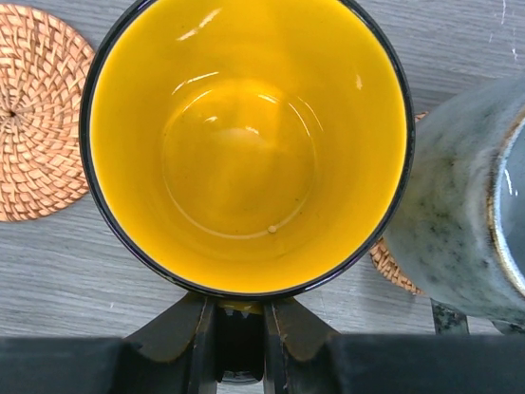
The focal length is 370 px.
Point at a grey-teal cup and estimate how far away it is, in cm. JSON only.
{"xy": [478, 208], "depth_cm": 10.9}
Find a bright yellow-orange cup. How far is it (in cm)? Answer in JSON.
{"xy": [245, 141], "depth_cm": 14.9}
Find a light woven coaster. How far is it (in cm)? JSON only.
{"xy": [14, 108], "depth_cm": 18.4}
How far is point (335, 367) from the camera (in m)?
0.033
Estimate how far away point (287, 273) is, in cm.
11.1
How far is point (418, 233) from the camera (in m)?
0.136
